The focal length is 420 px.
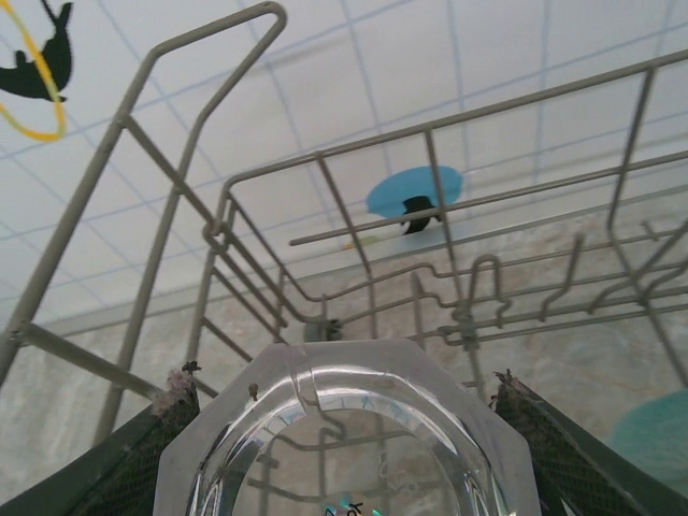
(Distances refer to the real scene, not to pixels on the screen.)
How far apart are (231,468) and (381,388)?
32 mm

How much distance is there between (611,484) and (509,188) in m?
0.37

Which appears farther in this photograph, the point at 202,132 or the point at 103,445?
the point at 202,132

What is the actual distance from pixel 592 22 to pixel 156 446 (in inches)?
13.63

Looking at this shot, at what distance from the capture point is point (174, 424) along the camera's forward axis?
7.7 cm

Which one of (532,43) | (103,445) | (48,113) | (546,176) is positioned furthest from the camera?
(546,176)

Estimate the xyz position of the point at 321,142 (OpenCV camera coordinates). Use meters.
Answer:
(-0.017, -0.096, 0.343)

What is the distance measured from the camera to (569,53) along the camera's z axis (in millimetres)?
295

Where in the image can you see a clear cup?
(344, 430)

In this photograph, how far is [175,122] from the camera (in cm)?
32.1

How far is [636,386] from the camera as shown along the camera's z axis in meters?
0.27

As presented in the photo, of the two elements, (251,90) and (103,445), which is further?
(251,90)

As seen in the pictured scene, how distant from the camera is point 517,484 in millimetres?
71

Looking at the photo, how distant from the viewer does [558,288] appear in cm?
32.2

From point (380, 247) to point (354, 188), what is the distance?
0.07m

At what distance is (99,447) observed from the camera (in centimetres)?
6.5

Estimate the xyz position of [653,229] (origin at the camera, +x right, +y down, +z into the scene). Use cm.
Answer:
(24.4, -2.4, 32.8)

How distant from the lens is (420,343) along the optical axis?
32.9cm
